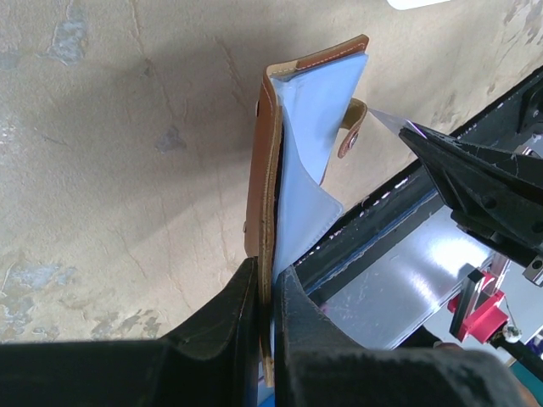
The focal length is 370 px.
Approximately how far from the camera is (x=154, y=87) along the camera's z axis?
19.0 centimetres

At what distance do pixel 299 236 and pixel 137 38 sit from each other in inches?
4.88

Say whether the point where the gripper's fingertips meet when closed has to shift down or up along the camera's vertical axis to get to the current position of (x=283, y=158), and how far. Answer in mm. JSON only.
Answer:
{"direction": "up", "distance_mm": 40}

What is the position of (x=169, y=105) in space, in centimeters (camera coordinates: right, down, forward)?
(-5.5, -5.3, 19.9)

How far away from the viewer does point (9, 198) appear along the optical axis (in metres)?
0.183

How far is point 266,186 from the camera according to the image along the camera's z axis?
0.369ft

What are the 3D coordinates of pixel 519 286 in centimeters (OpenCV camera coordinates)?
(164.9, 54.9, 231.6)

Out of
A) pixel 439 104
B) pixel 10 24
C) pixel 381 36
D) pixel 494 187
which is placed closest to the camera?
pixel 10 24

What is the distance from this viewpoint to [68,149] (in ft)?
0.606

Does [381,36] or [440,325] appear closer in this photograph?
[381,36]

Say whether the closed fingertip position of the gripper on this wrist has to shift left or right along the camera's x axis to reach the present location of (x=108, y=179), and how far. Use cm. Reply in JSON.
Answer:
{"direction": "left", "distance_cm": 8.9}

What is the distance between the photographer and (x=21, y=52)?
15.2cm

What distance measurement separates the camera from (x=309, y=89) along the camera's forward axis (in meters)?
0.161

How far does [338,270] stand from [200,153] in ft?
0.818

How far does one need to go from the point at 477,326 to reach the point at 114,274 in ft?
3.464

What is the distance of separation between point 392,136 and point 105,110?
24.6 centimetres

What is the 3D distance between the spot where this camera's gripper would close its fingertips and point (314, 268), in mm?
250

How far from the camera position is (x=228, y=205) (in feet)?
0.885

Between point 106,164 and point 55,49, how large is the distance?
0.061 metres

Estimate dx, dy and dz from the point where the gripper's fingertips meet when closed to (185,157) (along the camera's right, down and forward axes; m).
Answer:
(-0.051, -0.054, 0.076)

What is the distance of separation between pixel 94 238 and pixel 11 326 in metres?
0.075

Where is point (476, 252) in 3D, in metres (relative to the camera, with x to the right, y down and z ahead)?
(0.421, 0.100, 0.724)

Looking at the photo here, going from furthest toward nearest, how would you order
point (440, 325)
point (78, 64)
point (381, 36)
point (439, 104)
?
point (440, 325), point (439, 104), point (381, 36), point (78, 64)

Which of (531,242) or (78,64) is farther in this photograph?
(531,242)

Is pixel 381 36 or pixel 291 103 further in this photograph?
pixel 381 36

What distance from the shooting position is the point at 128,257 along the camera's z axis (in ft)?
0.807

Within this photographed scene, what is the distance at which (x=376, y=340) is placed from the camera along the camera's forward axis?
687 mm
